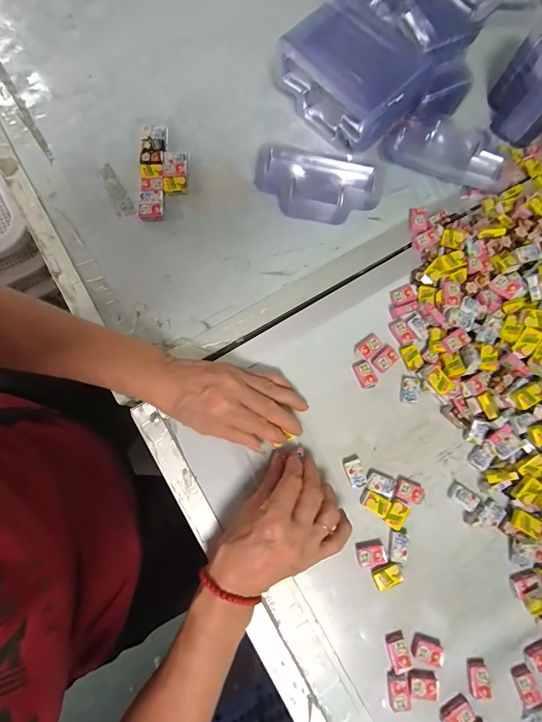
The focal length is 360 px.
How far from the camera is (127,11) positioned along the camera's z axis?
1.500 feet

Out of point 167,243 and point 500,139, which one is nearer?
point 167,243

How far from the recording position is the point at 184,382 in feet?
1.04

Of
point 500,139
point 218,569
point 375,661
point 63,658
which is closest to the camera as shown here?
point 63,658

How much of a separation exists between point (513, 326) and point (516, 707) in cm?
35.1

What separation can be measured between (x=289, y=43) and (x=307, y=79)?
0.04 meters

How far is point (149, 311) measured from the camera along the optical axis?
1.261 feet

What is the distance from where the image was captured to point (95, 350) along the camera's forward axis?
12.00 inches

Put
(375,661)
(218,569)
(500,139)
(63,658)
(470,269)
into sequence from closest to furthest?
(63,658) < (218,569) < (375,661) < (470,269) < (500,139)

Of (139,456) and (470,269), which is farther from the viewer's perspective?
(139,456)

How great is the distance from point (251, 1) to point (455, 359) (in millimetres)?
638

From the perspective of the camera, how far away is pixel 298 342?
381 millimetres

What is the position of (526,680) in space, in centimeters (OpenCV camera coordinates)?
(23.3, 29.1, 32.8)

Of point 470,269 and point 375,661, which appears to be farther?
point 470,269

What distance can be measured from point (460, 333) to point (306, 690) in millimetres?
362

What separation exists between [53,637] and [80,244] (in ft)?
1.16

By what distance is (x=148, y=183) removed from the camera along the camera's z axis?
40.4 centimetres

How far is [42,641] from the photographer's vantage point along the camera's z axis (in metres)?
0.22

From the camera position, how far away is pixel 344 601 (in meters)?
0.34

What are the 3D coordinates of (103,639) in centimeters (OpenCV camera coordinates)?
(-16.0, 26.6, 34.4)

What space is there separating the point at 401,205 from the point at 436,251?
0.235ft

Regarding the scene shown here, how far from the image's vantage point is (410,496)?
350mm

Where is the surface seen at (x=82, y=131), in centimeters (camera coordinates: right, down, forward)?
(-22.4, -27.3, 42.8)
